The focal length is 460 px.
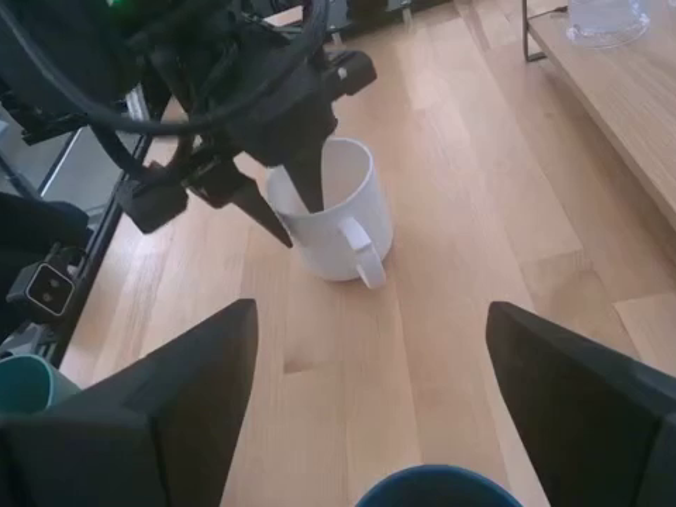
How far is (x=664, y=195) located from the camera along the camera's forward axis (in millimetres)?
291

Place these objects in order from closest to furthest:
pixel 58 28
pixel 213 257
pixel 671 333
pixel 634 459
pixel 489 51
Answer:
pixel 634 459
pixel 58 28
pixel 671 333
pixel 213 257
pixel 489 51

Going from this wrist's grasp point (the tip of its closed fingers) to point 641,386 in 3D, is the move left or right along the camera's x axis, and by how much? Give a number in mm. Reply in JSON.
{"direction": "right", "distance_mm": 35}

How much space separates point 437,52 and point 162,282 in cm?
43.0

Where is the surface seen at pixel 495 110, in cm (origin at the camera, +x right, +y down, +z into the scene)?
(16.0, -14.6, 46.5)

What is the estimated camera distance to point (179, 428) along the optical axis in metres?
0.062

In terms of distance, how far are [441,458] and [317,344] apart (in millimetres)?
123

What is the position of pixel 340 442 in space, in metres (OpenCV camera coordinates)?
(0.001, 0.124, 0.299)

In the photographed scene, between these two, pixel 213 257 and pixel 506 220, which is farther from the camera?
pixel 213 257

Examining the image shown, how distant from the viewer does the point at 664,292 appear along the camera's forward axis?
0.967 ft

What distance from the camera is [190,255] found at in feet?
1.547

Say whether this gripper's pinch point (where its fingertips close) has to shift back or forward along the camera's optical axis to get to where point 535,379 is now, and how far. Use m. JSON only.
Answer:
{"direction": "back", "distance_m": 0.023}

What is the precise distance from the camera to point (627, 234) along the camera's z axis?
32.9cm

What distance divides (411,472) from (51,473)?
16.2cm

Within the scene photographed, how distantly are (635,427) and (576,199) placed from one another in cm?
34.2

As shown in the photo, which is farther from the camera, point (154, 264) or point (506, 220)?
point (154, 264)

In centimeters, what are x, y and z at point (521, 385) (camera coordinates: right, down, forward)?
(3.7, 2.6, 9.1)

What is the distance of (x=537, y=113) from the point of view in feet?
1.450

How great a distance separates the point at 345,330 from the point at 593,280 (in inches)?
7.08

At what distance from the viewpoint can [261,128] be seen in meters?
0.234

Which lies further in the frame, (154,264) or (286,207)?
(154,264)

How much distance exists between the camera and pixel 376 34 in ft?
2.155

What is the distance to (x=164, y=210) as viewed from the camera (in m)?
0.253

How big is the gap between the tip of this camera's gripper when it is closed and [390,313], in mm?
245

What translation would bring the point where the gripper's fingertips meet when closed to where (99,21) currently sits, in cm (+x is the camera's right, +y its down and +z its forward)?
(-10.1, -10.7, 6.2)

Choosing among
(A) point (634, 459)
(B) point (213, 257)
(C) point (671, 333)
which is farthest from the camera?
(B) point (213, 257)

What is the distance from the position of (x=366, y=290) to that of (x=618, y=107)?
0.243 meters
